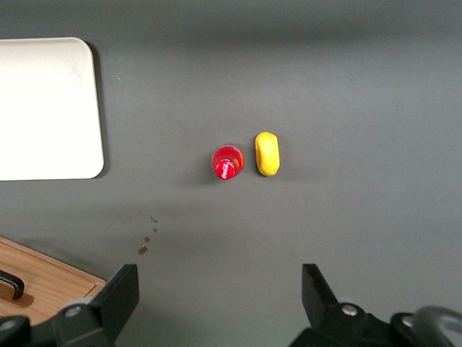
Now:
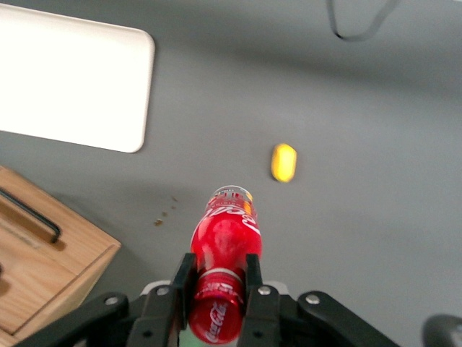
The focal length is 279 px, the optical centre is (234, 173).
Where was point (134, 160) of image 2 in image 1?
[99, 185]
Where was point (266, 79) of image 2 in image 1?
[227, 61]
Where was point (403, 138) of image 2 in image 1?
[402, 96]
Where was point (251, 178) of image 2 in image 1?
[235, 179]
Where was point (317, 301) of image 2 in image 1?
on the gripper
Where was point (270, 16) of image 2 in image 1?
out of view
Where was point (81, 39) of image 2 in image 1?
[11, 62]
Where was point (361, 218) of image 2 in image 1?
[372, 200]
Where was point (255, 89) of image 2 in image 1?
[216, 76]
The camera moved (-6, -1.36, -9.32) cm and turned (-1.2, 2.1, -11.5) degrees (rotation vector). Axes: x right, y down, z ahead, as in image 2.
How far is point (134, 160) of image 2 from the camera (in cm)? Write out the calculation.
Match in image 1: (99, 185)
Lens distortion: small
Without the rotation = (99, 185) rotated by (1.2, -2.1, 11.5) degrees = (87, 151)
Shift in x = 87 − 134 = -47 px
Pixels from centre = 87 − 234 = -147 px
Depth = (focal length × move right − pixels from centre × move ahead) / shift = (279 × (-6) − (-147) × (-9.32)) / (-47) = (-1674 − 1370.04) / (-47) = -3044.04 / (-47) = 64.8 cm
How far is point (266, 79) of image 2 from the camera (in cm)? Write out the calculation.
Match in image 1: (227, 61)
Lens distortion: small
Without the rotation = (227, 61) rotated by (1.2, -2.1, 11.5) degrees = (240, 54)
Shift in x = 240 − 266 = -26 px
Pixels from centre = 240 − 234 = 6 px
Depth = (focal length × move right − pixels from centre × move ahead) / shift = (279 × (-6) − 6 × (-9.32)) / (-26) = (-1674 − (-55.92)) / (-26) = -1618.08 / (-26) = 62.2 cm
